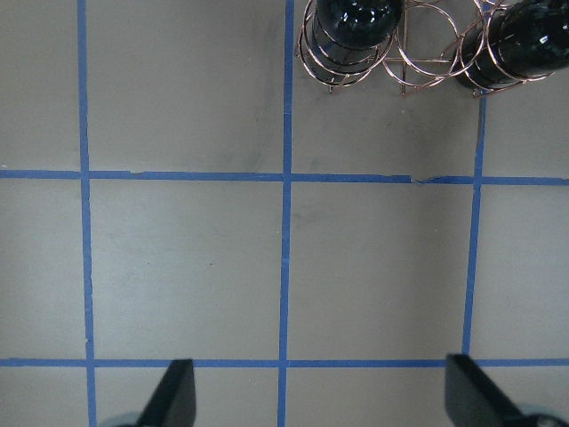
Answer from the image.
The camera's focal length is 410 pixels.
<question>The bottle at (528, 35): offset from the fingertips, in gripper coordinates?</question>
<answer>Right 20.1 cm; up 19.7 cm; forward 21.8 cm.</answer>
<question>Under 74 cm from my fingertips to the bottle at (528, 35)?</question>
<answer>Yes.</answer>
